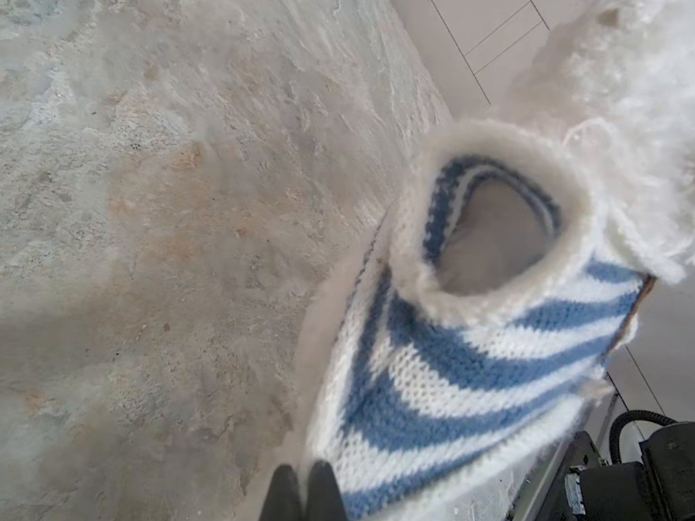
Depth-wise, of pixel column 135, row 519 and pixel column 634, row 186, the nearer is pixel column 634, row 186.
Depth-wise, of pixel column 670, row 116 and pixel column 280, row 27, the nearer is pixel column 670, row 116.
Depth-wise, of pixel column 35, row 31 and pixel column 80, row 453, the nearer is pixel column 80, row 453.
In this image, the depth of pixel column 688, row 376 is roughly sixty-nine centimetres.
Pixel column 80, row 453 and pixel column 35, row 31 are twenty-two centimetres apart.
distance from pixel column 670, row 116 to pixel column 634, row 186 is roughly three centimetres
